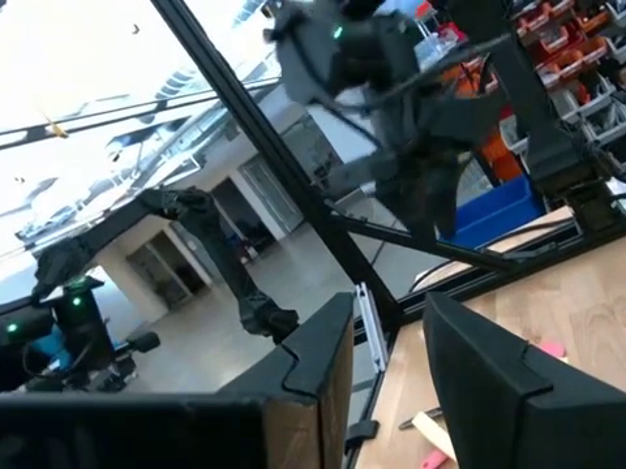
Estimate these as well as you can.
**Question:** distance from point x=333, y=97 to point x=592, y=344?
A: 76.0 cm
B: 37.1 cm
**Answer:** B

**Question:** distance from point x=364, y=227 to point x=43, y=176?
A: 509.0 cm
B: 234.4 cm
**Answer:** A

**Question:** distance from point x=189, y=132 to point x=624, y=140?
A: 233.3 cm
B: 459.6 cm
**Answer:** B

